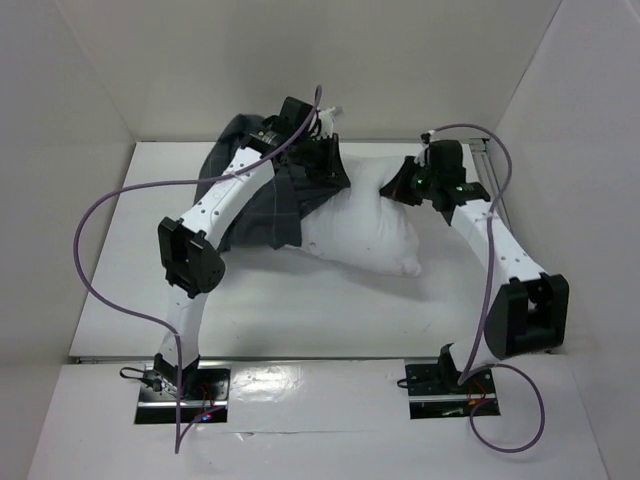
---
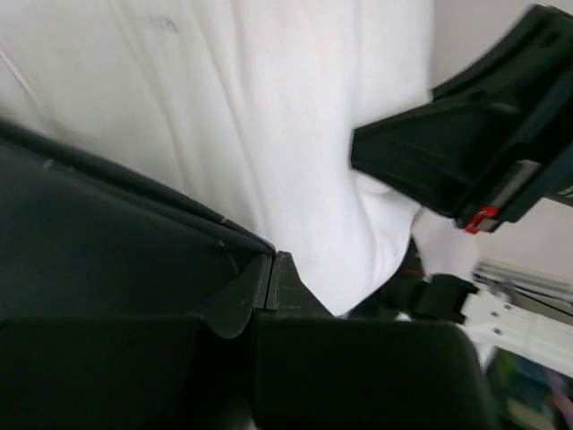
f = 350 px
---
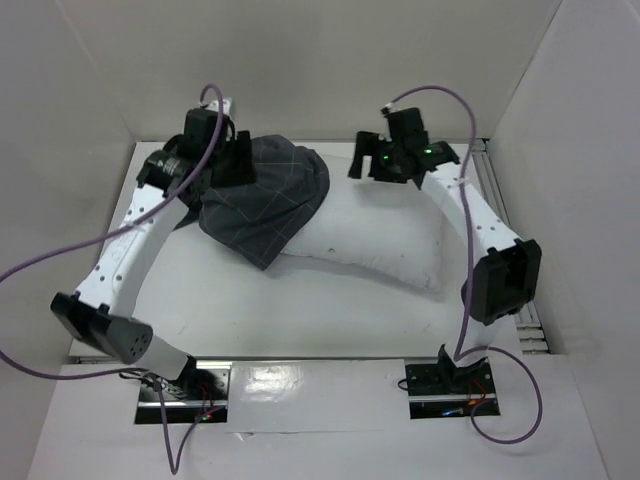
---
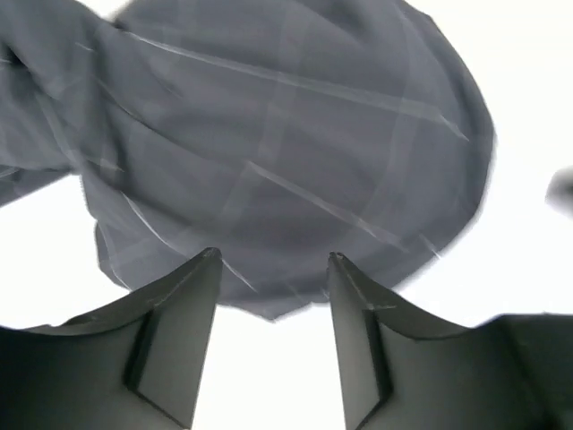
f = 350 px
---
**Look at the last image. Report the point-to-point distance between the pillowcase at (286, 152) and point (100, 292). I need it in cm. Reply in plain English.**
Around 29.3 centimeters.

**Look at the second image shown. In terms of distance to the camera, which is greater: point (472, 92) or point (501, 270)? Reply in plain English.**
That's point (501, 270).

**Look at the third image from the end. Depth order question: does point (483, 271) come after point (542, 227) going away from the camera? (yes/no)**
yes

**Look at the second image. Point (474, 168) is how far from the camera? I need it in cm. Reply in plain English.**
It's roughly 18.2 centimeters from the lens.

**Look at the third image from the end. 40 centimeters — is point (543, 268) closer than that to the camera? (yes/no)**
no

